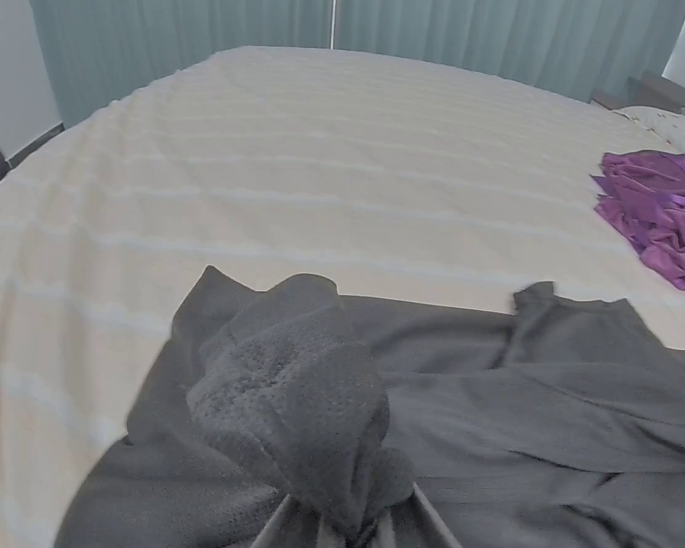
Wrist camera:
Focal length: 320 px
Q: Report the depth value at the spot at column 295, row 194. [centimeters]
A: 30.8 cm.
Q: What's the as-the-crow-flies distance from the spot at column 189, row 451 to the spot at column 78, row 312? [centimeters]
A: 14.5 cm.
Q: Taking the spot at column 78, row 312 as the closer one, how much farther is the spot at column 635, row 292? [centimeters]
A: 6.1 cm.
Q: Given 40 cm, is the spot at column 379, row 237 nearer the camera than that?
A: Yes.
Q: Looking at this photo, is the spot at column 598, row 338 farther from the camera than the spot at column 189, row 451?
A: Yes.
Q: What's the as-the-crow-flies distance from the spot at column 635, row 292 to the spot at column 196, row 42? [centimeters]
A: 181.7 cm.
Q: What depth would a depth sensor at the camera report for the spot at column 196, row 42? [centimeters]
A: 127.3 cm.
